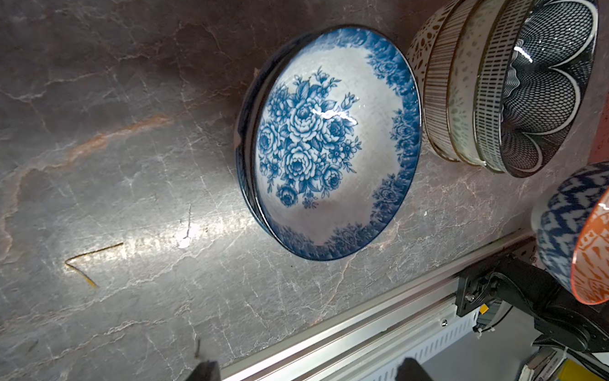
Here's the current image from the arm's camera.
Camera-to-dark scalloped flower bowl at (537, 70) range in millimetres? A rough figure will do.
232

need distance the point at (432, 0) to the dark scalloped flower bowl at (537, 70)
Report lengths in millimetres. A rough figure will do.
99

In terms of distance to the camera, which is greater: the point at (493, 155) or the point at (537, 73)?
point at (537, 73)

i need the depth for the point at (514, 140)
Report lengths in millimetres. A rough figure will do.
232

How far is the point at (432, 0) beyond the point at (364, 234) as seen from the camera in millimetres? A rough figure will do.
69

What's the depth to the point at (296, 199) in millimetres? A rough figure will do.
203

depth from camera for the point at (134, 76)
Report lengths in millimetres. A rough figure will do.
169

